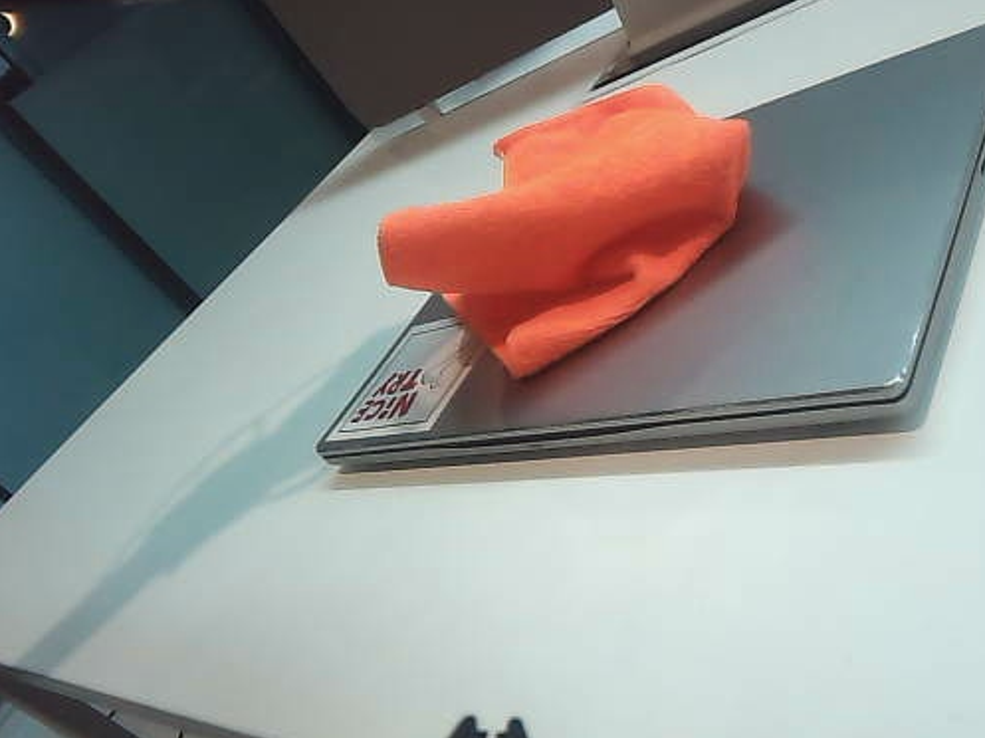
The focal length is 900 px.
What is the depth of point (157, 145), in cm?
268.7
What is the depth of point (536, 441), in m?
0.366
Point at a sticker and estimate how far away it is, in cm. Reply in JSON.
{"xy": [405, 397], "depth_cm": 45.7}
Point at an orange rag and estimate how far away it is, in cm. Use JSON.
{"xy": [621, 189], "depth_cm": 36.9}
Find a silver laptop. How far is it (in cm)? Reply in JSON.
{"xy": [807, 328], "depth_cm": 31.3}
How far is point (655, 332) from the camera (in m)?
0.368
